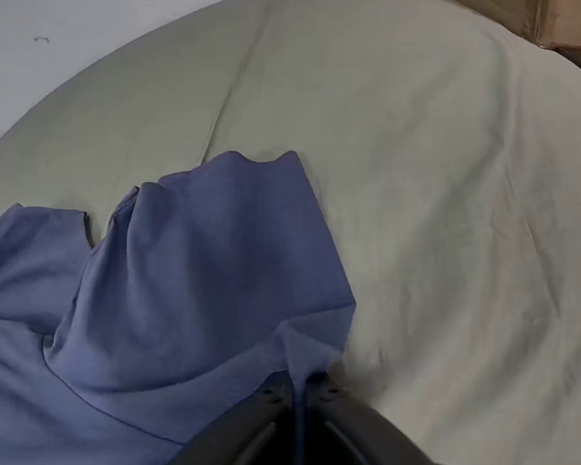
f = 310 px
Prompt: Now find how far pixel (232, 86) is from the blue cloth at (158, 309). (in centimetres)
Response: Looks like 24.3 centimetres.

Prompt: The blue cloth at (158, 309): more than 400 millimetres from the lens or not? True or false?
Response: False.

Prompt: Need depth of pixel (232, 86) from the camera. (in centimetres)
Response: Somewhere near 29.6 centimetres.

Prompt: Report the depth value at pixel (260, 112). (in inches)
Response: It's roughly 9.9 inches from the lens.

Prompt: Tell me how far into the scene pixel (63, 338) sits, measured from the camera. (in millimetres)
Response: 158 millimetres.

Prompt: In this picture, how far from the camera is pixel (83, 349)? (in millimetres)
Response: Looks like 141 millimetres.

